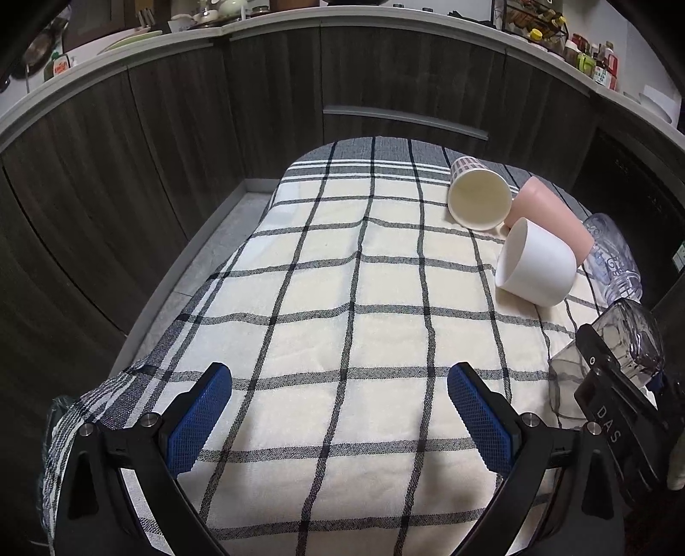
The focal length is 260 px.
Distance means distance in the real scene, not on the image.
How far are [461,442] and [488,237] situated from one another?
219mm

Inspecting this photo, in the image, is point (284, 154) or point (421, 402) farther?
point (284, 154)

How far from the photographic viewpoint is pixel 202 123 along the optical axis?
690 mm

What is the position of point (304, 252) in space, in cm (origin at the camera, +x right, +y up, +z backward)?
(-3.2, 3.5, -23.8)

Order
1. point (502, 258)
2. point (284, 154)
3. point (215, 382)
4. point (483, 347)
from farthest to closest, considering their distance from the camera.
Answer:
point (284, 154) > point (502, 258) > point (483, 347) > point (215, 382)

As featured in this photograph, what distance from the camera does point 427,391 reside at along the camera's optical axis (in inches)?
6.32

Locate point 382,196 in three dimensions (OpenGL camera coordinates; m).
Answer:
(0.051, 0.112, -0.297)

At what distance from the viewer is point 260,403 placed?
153 millimetres

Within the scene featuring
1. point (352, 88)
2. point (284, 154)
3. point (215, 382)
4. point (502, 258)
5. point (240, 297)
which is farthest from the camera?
point (284, 154)

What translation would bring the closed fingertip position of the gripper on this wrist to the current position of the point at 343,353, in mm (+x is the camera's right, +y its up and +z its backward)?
(4, -8, -48)

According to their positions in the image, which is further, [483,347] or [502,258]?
[502,258]

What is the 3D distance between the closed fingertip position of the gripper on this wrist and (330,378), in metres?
0.043

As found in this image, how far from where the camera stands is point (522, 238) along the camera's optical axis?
18.3 cm

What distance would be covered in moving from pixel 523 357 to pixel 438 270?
110 mm

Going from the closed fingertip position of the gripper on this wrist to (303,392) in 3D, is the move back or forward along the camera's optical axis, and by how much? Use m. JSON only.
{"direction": "forward", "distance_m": 0.029}

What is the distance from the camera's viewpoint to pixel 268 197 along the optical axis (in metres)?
1.133

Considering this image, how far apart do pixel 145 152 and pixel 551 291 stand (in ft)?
2.909

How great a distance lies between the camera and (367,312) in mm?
199

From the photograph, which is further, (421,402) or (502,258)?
(502,258)

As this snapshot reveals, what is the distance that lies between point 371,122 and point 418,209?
70.6 centimetres

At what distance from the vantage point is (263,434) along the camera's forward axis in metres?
0.140

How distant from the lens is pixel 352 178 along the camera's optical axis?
32.4cm

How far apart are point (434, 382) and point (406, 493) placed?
78 millimetres

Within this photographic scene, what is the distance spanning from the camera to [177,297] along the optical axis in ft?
2.617

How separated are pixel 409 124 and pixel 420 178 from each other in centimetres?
60.8

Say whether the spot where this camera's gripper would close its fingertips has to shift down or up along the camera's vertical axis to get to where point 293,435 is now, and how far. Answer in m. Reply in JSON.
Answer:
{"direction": "down", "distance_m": 0.054}

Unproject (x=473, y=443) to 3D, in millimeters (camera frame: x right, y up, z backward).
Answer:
(88, -100, -135)
